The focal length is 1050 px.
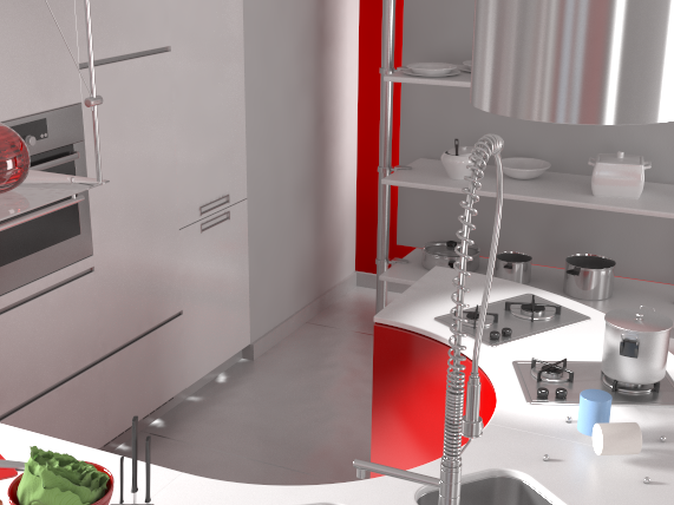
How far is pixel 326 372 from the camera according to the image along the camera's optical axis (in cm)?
525

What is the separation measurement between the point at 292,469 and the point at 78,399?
92 centimetres

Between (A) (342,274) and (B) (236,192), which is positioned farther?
(A) (342,274)

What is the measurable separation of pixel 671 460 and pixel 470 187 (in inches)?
46.0

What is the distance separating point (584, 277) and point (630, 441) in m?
2.53

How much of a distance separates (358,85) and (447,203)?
93 cm

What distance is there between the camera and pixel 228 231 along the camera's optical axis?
4995mm

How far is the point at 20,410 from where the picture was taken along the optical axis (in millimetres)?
3792

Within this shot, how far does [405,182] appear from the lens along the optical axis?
5197 mm

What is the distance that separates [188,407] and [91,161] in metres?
1.40

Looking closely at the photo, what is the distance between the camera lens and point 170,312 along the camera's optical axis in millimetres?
4625

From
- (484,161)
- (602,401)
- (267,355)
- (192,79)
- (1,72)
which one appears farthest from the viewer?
(267,355)

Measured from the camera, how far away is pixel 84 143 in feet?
12.9

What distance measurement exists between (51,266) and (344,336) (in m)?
2.19

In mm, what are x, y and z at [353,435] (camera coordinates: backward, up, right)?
(-4604, -812, 73)

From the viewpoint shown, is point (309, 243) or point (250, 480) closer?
point (250, 480)

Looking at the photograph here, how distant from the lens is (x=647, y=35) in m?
2.73

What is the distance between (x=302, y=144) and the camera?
5585 millimetres

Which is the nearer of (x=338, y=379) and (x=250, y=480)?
(x=250, y=480)

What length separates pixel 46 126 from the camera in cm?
373

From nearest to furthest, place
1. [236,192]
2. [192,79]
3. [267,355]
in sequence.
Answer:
[192,79], [236,192], [267,355]

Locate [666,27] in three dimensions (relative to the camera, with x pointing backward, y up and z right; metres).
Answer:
(-2.74, 0.58, 0.85)

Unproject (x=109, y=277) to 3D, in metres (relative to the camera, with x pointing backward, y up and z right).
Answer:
(-4.18, -0.10, -0.92)
